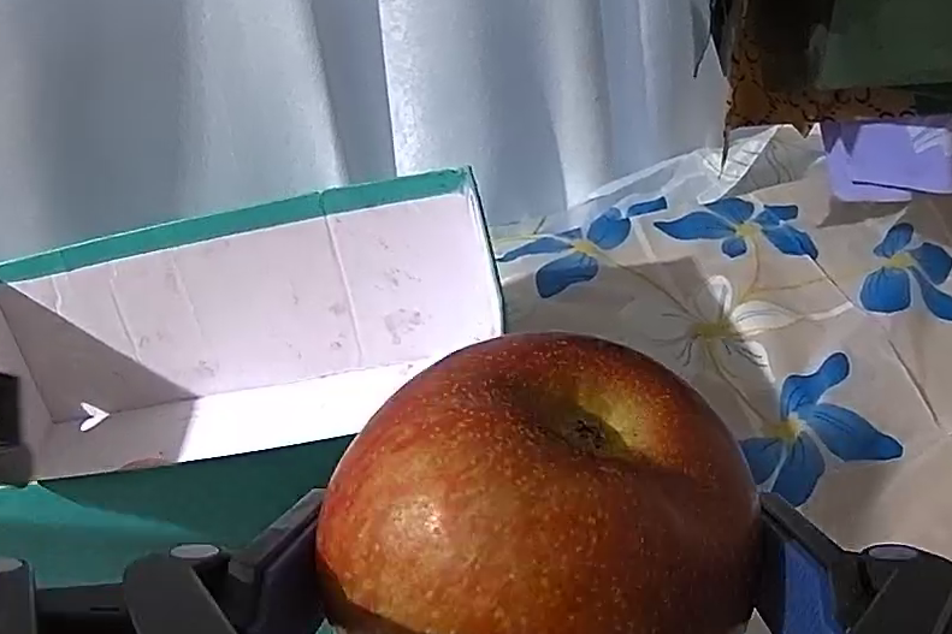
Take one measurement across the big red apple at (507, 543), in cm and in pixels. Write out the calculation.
Physical size ≈ 5.7 cm
Endpoints: (315, 543), (760, 543)
Size in the image = 760 − 315 = 445 px
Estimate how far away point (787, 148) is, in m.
0.63
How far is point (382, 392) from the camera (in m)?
0.47
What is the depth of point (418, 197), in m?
0.45
